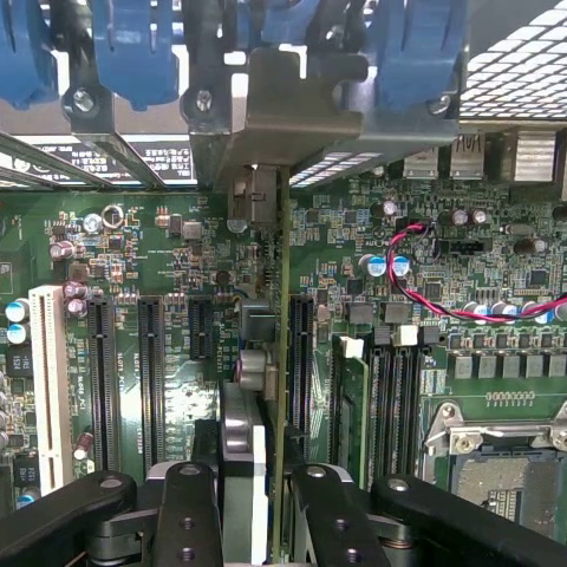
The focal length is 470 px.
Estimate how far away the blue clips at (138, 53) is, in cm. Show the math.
Physical span ≈ 1.1 cm
Edges: (96, 57), (171, 51)
Span in the image = sqrt((171 - 96)^2 + (57 - 51)^2) = 75 px
Distance from the camera = focal length * physical span / span in the image = 470 * 1.1 / 75 = 6.9 cm
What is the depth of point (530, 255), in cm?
19.6
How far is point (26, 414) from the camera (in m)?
0.196
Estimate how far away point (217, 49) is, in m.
0.077
